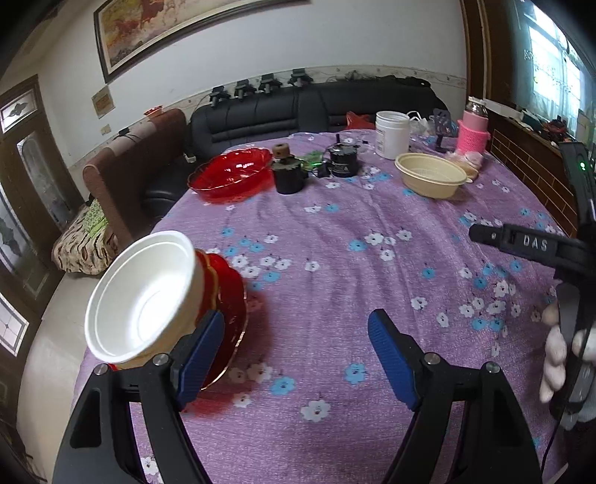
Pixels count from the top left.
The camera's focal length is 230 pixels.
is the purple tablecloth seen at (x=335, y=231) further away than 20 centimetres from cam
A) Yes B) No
A)
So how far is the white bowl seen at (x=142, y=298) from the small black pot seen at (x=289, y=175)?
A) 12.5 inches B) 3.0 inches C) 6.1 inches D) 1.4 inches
A)
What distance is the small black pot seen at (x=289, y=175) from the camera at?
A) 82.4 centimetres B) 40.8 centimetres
B)
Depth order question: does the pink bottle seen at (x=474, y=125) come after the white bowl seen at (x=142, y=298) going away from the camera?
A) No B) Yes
B)
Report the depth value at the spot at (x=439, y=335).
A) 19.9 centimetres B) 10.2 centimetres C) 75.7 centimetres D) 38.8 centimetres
A)
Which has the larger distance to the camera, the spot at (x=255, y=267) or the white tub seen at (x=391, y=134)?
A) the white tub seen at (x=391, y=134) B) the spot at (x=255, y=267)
A)
